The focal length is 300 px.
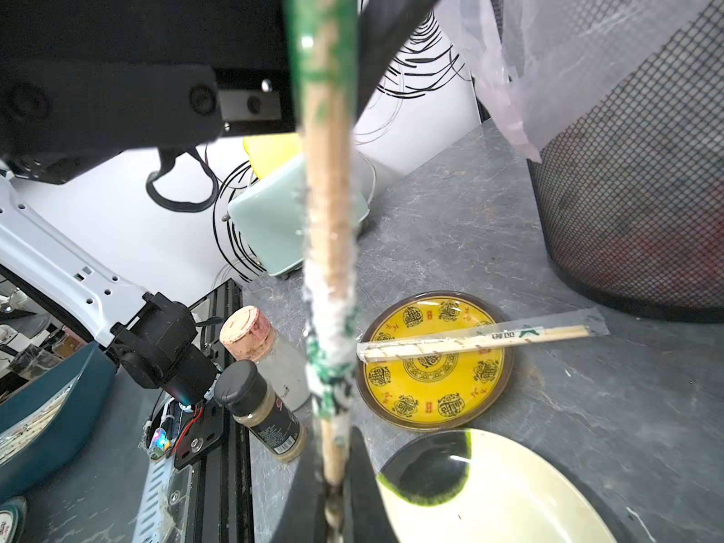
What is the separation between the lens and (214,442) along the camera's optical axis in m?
0.336

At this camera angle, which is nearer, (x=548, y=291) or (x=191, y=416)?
(x=548, y=291)

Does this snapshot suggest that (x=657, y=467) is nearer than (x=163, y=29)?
No

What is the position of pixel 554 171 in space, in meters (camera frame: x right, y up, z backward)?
(0.140, 0.069, -0.239)

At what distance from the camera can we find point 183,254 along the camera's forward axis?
25.00 inches

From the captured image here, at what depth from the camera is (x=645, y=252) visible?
0.230 m

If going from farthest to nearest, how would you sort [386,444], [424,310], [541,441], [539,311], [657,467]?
1. [424,310]
2. [539,311]
3. [386,444]
4. [541,441]
5. [657,467]

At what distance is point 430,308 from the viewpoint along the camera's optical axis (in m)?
0.353

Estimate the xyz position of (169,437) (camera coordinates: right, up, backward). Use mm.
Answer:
(-252, -202, -371)

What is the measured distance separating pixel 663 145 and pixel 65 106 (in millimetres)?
265

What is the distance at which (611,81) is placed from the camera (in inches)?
6.69

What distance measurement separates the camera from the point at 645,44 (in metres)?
0.153

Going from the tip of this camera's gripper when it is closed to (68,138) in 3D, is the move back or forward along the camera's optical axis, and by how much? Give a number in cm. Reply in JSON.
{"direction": "back", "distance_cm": 2.9}

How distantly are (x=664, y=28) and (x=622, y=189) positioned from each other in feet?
0.288

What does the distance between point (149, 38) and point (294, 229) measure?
1.496 feet

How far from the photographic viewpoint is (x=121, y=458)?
0.392 metres

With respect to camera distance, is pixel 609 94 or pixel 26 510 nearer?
pixel 609 94

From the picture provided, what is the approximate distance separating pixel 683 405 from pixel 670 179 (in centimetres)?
13.4

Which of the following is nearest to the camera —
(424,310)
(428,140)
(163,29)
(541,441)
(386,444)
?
(163,29)

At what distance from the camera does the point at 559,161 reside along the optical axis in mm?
230

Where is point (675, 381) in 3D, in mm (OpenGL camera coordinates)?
(209, -69, -227)

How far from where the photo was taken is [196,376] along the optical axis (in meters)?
0.383

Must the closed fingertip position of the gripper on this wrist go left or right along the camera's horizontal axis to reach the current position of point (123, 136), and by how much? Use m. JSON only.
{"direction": "left", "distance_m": 0.054}

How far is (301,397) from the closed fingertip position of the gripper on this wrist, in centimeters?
25.8

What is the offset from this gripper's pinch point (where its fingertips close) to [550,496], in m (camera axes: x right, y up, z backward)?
(0.122, -0.077, -0.101)

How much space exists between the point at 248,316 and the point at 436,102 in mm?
645

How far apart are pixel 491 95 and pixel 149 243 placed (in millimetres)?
665
